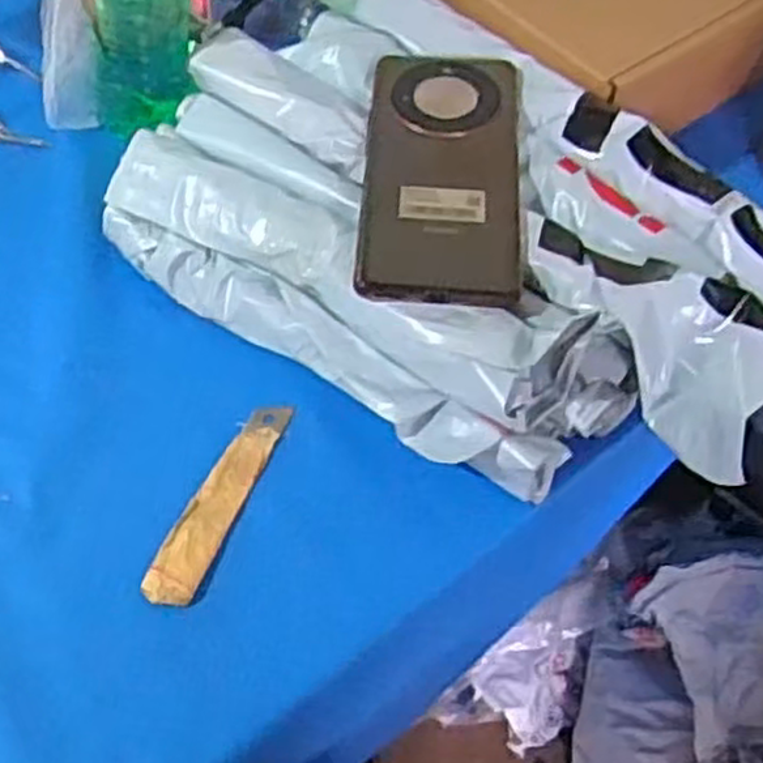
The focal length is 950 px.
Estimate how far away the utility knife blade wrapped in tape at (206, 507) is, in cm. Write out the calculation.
Edge pixels: (271, 406), (158, 605)
Actual size across the line of sight ~ 10.7 cm
Apparent size = sqrt((271 - 158)**2 + (605 - 406)**2) = 229 px
Distance from the camera = focal length * actual size / apparent size = 950 * 10.7 / 229 = 44.4 cm
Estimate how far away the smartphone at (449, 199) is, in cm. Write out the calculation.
Edge pixels: (435, 56), (435, 303)
Actual size across the line of sight ~ 12.3 cm
Apparent size = 303 - 56 = 247 px
Distance from the camera = focal length * actual size / apparent size = 950 * 12.3 / 247 = 47.3 cm
